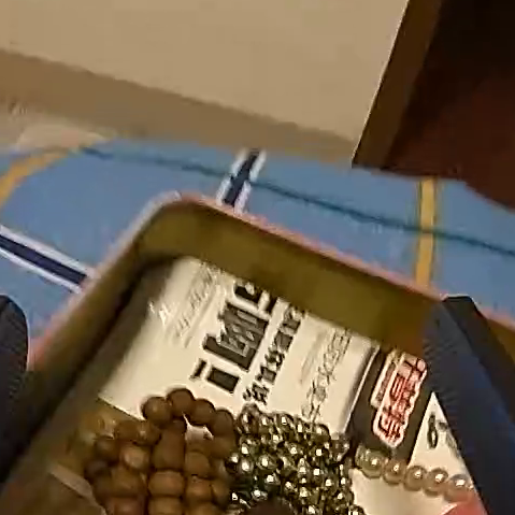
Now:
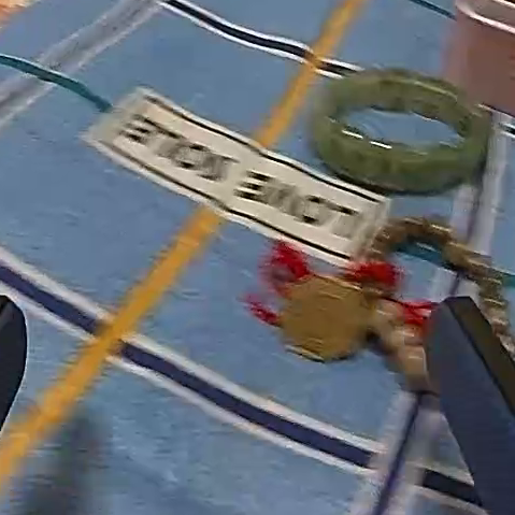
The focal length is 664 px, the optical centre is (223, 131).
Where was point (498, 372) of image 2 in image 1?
on the gripper
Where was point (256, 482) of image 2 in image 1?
out of view
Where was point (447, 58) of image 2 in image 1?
out of view
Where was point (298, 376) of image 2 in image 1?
out of view
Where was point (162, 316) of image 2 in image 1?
out of view
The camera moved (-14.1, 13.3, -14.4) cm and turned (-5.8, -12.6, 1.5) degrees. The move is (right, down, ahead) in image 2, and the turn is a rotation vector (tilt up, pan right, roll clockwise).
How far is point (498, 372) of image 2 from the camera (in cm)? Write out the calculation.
In image 1: it moves with the camera, so can't triangulate
Depth by eye ≈ 8.9 cm
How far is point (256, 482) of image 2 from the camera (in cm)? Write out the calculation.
In image 1: out of view, so can't triangulate
Depth by eye ≈ 13.4 cm
